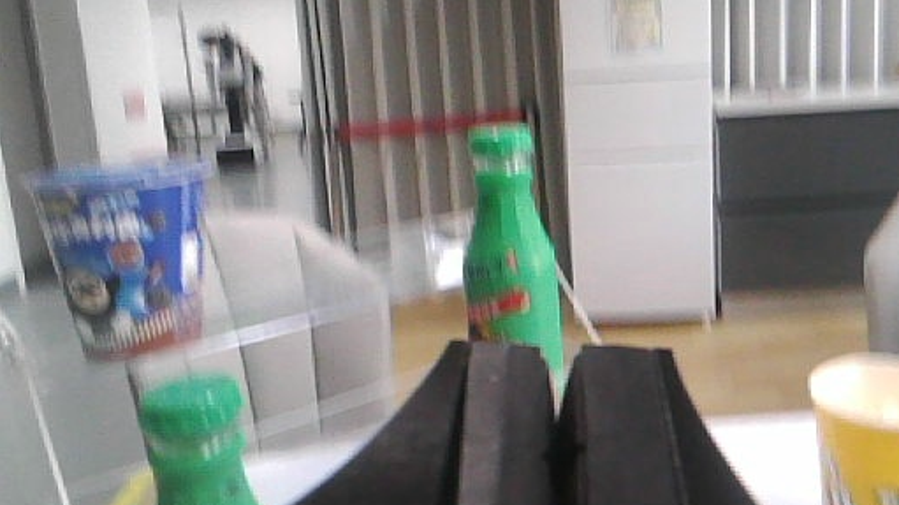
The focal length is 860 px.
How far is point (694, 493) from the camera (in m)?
0.083
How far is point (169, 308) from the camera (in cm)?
49.5
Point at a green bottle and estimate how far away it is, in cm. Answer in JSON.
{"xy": [511, 254], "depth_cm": 56.8}
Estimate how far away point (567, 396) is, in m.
0.103
